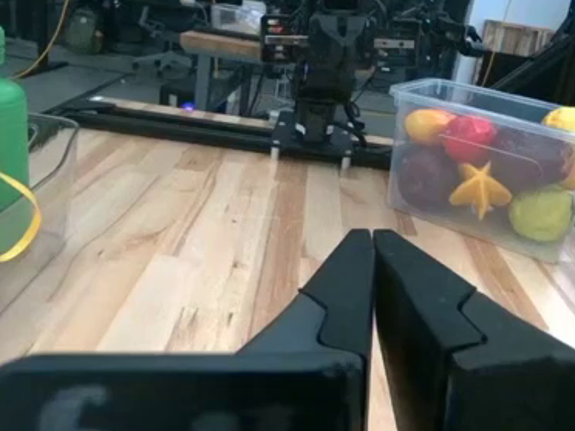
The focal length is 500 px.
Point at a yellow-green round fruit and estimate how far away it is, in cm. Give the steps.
Pixel: (541, 207)
Edge pixels: (509, 213), (572, 213)
Size in the image = 572 - 509 = 63 px
True size ≈ 6.5 cm
Distance = focal length * true size / size in the image = 500 * 6.5 / 63 = 51.6 cm
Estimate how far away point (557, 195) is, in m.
0.537
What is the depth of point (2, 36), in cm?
37.2
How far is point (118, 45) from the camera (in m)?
4.601
